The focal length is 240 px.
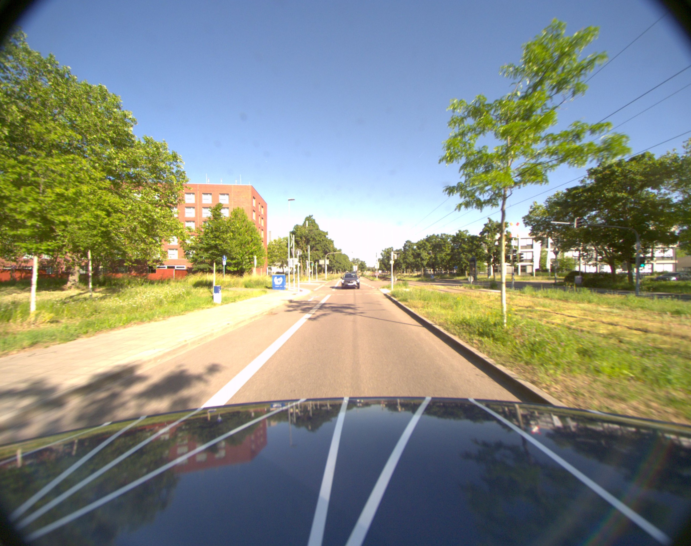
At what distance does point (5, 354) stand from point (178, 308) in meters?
5.82

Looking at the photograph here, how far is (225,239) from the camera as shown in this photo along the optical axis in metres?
14.9

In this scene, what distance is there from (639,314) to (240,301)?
16682 mm

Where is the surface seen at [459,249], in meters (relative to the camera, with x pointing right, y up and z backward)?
(26.99, 6.35, -58.23)

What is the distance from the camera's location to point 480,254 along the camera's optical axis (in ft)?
162

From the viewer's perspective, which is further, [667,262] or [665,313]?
[667,262]

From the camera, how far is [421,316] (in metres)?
7.79

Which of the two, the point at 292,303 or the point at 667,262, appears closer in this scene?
the point at 292,303

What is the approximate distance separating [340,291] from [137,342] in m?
17.0

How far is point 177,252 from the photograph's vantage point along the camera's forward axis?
172 ft

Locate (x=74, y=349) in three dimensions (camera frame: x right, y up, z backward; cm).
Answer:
(-585, -159, -521)

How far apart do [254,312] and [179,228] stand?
12.6 metres

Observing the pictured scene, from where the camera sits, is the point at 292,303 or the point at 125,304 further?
the point at 292,303

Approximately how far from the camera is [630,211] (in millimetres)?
24874

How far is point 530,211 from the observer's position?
3227cm

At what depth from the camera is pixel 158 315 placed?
8.46 meters

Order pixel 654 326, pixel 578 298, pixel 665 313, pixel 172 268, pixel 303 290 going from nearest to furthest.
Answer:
pixel 654 326
pixel 665 313
pixel 578 298
pixel 303 290
pixel 172 268

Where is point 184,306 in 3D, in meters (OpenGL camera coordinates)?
(-7.19, -1.36, -10.72)

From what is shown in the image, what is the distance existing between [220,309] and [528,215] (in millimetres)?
36490

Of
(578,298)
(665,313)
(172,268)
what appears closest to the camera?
(665,313)

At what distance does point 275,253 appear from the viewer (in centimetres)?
7552

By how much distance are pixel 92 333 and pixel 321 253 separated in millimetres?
44871

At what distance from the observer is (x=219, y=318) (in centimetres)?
896
